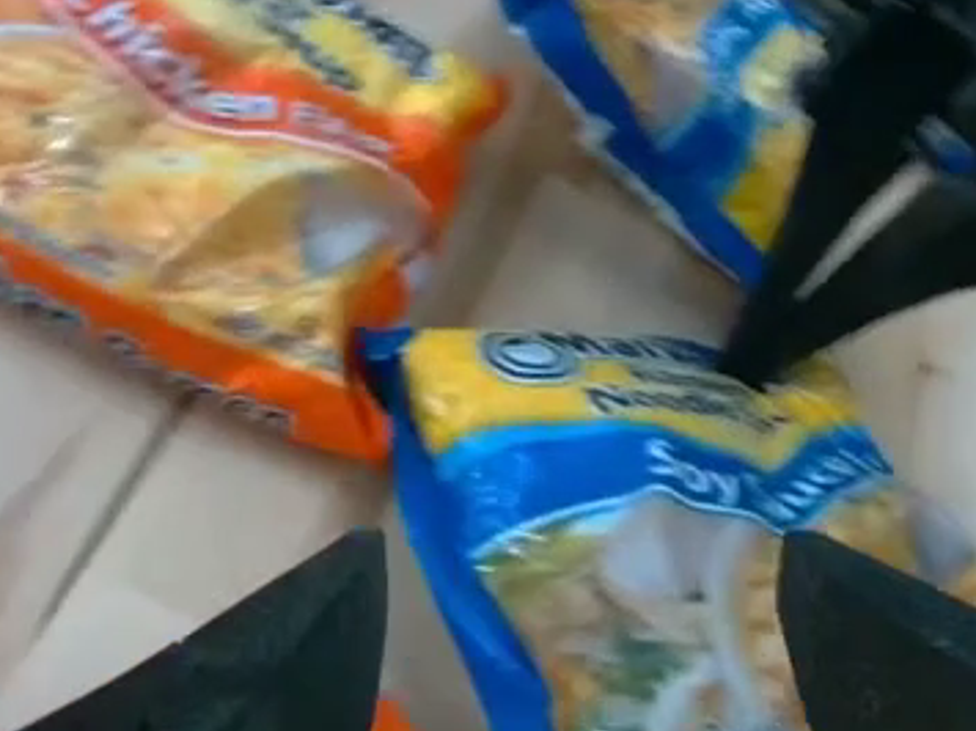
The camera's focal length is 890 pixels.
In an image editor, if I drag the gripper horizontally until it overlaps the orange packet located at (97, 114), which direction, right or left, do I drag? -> left
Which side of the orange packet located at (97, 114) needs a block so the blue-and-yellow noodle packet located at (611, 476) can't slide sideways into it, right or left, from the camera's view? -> right
